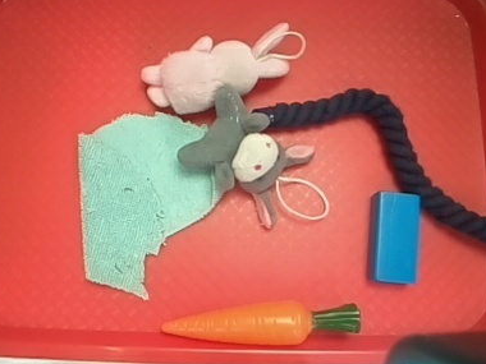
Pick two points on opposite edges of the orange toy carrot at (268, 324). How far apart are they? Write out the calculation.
Real size: about 12.6 cm
Endpoints: (164, 324), (360, 324)
Apparent size = 360 - 164 = 196 px
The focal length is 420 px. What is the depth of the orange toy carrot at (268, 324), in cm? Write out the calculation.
Depth = focal length * real size / apparent size = 420 * 12.6 / 196 = 27.0 cm
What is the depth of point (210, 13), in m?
0.313
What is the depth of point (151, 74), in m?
0.284
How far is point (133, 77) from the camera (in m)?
0.306
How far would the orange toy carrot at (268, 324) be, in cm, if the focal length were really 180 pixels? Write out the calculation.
Depth = focal length * real size / apparent size = 180 * 12.6 / 196 = 11.6 cm
